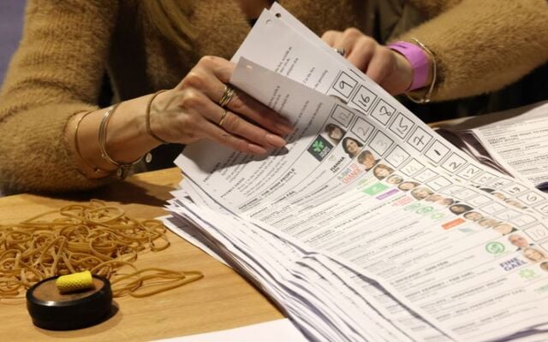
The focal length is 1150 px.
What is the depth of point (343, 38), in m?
1.067
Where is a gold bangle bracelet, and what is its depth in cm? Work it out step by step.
Position in the image: (103, 145)
Edge pixels: (103, 114), (122, 179)
Apparent span = sqrt((122 - 103)**2 + (179 - 114)**2) = 68 px
True span ~ 6.5 cm
Distance = focal length * true span / apparent span = 1150 * 6.5 / 68 = 109.9 cm
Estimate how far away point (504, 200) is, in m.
0.919
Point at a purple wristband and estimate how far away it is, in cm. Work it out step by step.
Position in the image: (414, 61)
Edge pixels: (403, 42), (425, 85)
Apparent span = sqrt((425 - 403)**2 + (85 - 42)**2) = 48 px
True span ~ 4.9 cm
Distance = focal length * true span / apparent span = 1150 * 4.9 / 48 = 117.4 cm
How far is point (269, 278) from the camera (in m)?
0.870
